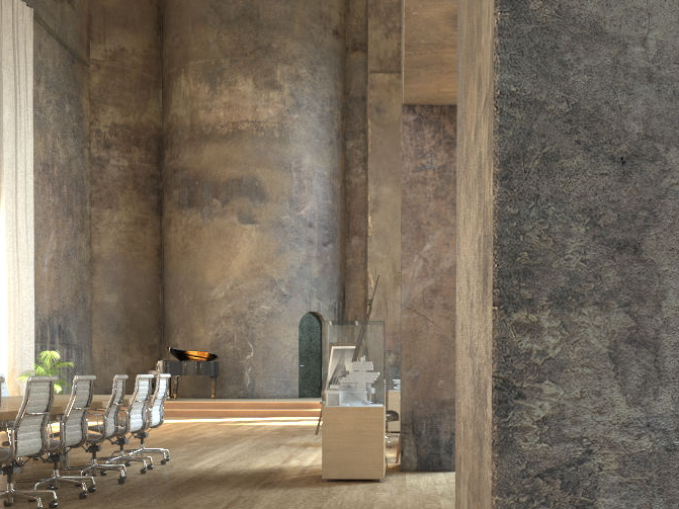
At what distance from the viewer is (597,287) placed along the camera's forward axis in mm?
1681

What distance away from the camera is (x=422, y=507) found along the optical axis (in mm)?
6703

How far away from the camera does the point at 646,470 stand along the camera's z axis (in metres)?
1.63

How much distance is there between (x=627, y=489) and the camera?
163 cm

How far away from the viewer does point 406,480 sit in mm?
8426

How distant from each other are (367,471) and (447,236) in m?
2.67

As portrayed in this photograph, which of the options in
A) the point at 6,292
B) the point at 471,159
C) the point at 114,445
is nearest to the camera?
the point at 471,159

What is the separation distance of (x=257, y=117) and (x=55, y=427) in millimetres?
10240

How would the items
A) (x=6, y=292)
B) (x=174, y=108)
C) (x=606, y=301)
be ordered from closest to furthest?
1. (x=606, y=301)
2. (x=6, y=292)
3. (x=174, y=108)

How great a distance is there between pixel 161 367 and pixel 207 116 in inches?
265

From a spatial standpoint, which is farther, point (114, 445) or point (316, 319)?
point (316, 319)

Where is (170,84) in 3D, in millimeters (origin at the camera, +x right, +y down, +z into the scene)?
(-4435, -4405, 24948)

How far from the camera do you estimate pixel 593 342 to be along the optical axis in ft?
5.47

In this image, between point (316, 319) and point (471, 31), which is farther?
point (316, 319)

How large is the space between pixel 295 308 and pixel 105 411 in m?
15.1

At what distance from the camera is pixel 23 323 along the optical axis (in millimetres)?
18916

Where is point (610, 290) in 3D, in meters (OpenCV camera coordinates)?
(0.52, 0.07, 1.68)

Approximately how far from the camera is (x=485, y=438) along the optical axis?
5.87 ft

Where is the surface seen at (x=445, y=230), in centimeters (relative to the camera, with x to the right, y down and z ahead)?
(112, -25, 945)

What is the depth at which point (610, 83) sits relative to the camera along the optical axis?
1729mm

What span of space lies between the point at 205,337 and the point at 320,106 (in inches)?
267

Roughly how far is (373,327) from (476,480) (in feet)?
170

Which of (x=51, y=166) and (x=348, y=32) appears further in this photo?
(x=348, y=32)
